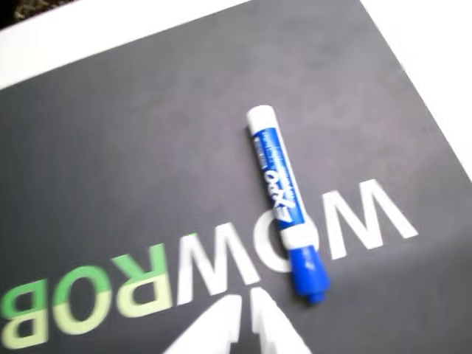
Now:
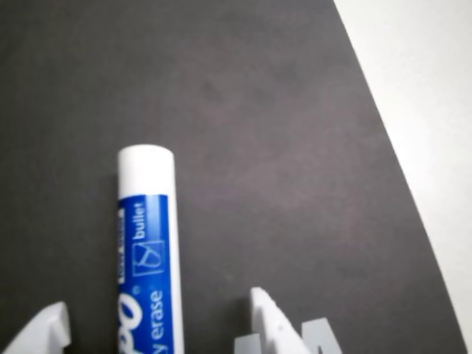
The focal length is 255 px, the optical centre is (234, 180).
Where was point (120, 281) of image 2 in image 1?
[264, 167]
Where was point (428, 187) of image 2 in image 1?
[433, 97]
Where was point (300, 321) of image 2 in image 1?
[358, 182]
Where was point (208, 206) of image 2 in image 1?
[295, 134]
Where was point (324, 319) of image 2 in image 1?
[373, 179]
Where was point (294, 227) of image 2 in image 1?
[347, 136]
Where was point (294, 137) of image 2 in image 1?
[338, 86]
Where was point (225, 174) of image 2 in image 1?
[300, 116]
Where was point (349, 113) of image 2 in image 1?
[371, 64]
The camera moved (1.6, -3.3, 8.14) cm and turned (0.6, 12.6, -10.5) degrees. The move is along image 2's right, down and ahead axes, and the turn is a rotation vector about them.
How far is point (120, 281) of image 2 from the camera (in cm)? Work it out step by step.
Same point in image 1: (264, 167)
Lens distortion: small
Corrected for the turn = (264, 167) rotated by (-0.6, -12.6, 10.5) degrees = (210, 170)
Shift in y = 170 − 281 = -111 px
Pixels from centre = 170 − 180 = -10 px
Depth = (focal length × move down − pixels from centre × move ahead) ÷ shift = (255 × (-3.3) − (-10) × 8.14) ÷ (-111) = (-841.5 − (-81.4)) ÷ (-111) = -760.1 ÷ (-111) = 6.8 cm
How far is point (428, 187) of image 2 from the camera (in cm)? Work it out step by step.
Same point in image 1: (433, 97)
Lens distortion: small
Corrected for the turn = (433, 97) rotated by (-0.6, -12.6, 10.5) degrees = (364, 139)
Shift in x = 364 − 428 = -64 px
Pixels from centre = 364 − 234 = 130 px
Depth = (focal length × move right − pixels from centre × move ahead) ÷ shift = (255 × 1.6 − 130 × 8.14) ÷ (-64) = (408 − 1058.2) ÷ (-64) = -650.2 ÷ (-64) = 10.2 cm
